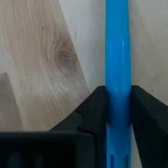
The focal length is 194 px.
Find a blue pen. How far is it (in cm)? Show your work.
Position in the image: (116, 42)
Opposite edges: (105, 60), (130, 60)
Span in the image = 130 - 105 = 25 px
True span ≈ 1.3 cm
Depth = focal length * true span / span in the image = 194 * 1.3 / 25 = 10.1 cm
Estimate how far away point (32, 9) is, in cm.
12.0
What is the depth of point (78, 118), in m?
0.068
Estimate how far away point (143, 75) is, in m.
0.113
